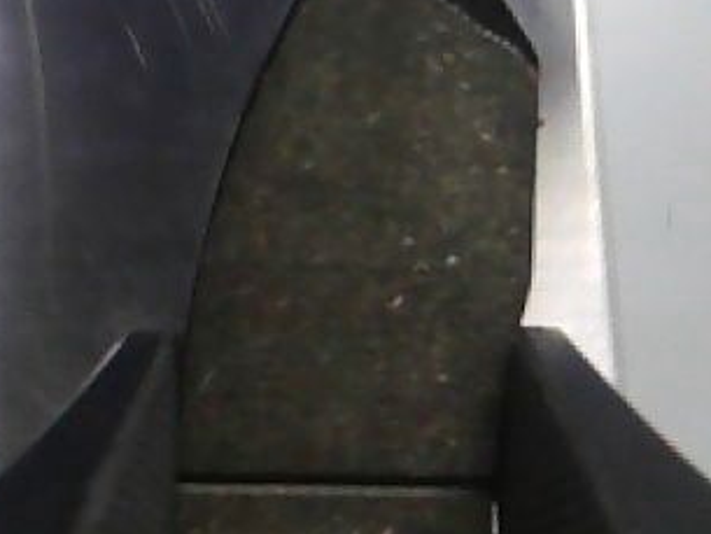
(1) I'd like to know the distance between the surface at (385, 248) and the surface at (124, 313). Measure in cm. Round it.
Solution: About 12 cm apart.
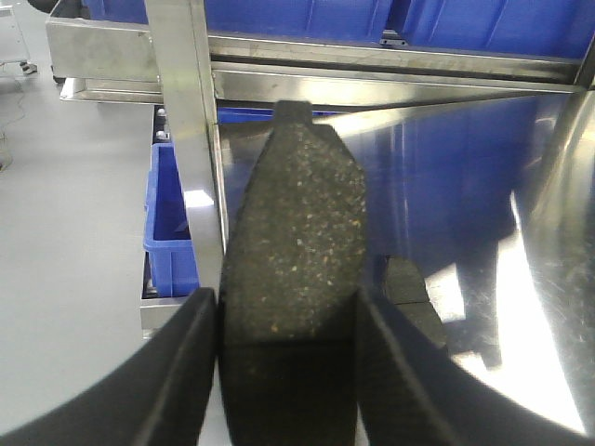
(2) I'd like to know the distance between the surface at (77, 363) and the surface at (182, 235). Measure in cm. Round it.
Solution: About 56 cm apart.
